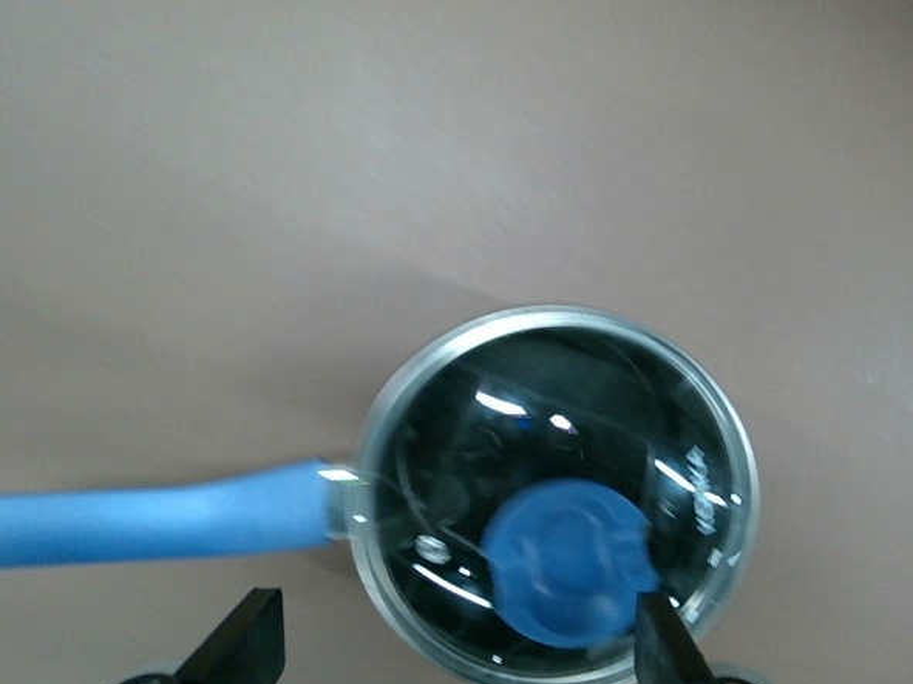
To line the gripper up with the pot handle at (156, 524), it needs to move 13 centimetres to the left.
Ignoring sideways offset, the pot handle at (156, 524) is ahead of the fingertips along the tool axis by 7 centimetres.
